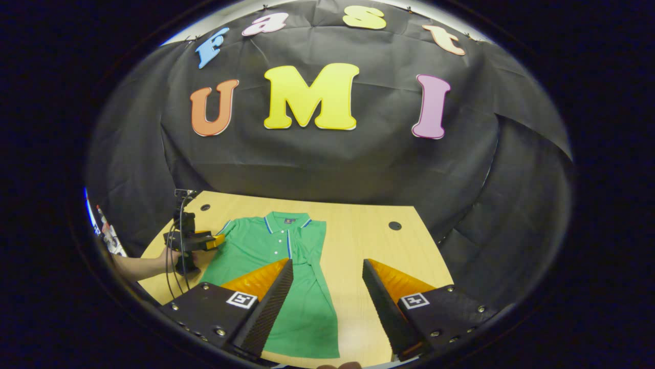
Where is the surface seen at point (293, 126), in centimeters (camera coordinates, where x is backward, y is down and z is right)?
(-52.7, -24.9, -12.3)

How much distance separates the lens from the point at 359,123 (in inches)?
19.88

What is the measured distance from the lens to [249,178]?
64.1cm

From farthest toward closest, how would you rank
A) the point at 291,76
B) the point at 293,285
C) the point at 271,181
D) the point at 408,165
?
the point at 271,181 > the point at 408,165 > the point at 291,76 > the point at 293,285

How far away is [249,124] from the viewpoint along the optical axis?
0.518m

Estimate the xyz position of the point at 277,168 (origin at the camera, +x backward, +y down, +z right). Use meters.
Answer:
(-0.613, -0.088, -0.201)

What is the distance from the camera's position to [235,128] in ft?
1.718

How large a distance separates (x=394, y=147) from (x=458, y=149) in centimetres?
29.1

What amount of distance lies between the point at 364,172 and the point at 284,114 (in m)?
0.381

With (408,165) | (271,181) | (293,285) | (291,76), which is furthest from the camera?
(271,181)

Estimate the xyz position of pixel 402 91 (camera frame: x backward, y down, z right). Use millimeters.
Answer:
(-422, -379, 257)

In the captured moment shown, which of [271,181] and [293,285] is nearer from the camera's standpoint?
[293,285]

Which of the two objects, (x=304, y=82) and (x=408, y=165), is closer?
(x=304, y=82)

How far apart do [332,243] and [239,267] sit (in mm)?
290

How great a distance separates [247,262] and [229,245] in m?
0.095

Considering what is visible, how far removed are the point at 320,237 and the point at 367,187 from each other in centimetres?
29.3

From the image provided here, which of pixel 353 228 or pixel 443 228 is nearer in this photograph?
pixel 353 228

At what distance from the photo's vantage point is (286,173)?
62.2cm

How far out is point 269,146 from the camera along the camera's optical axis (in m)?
0.565

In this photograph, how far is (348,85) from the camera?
0.442 meters

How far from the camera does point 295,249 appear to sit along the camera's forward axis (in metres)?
0.431

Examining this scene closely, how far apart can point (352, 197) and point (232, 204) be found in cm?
53.7

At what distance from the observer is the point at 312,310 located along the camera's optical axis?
0.255 meters
